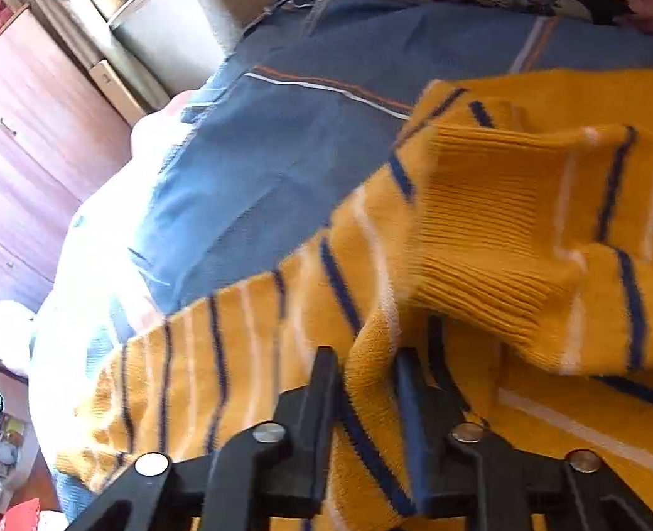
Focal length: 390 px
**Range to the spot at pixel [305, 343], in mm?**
133 millimetres

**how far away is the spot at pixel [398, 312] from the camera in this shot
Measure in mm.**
107 millimetres

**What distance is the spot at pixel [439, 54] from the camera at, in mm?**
228 millimetres

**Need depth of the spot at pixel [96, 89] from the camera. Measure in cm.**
129.1 centimetres

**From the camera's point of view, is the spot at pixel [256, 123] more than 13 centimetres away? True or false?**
true

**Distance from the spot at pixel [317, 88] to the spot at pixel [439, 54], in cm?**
9.0 centimetres

